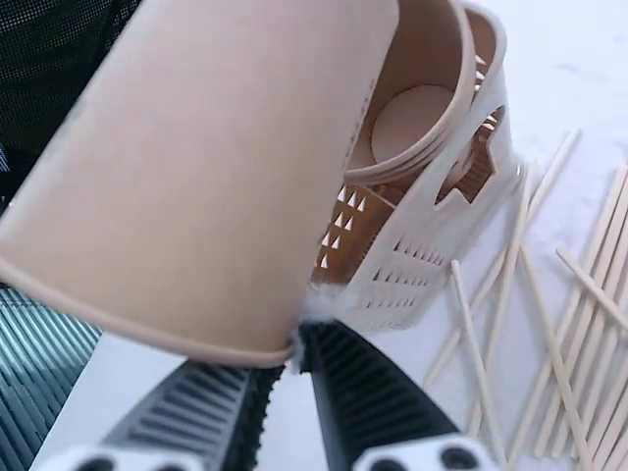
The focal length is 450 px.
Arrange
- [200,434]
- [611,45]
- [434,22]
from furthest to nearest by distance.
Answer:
[611,45]
[434,22]
[200,434]

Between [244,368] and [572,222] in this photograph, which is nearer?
[244,368]

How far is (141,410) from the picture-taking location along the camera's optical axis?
0.405 ft

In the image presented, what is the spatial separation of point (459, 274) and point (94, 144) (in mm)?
233

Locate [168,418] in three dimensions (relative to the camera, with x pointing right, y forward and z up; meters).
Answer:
(-0.037, 0.121, -0.051)

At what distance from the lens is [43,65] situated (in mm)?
433

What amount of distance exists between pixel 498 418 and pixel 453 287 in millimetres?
81

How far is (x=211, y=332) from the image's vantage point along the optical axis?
12.6cm

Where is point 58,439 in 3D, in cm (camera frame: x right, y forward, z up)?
(-23.2, 42.2, -19.7)

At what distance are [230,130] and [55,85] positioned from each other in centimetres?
41.4

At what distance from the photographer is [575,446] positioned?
0.809 ft

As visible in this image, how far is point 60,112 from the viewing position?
48.2cm

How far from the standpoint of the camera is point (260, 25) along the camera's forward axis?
141 millimetres

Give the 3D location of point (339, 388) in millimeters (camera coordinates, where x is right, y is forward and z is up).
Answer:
(11, 137, -48)

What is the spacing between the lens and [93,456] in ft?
0.338

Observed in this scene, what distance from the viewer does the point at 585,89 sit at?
26.0 cm

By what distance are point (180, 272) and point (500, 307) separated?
219mm

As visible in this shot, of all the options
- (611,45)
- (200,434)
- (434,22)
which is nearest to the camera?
(200,434)

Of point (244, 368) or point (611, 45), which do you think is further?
point (611, 45)

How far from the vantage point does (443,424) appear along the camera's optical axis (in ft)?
0.396

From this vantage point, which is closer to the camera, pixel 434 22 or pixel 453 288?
pixel 434 22

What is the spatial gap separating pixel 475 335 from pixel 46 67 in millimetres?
450

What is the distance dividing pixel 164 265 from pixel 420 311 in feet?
0.692
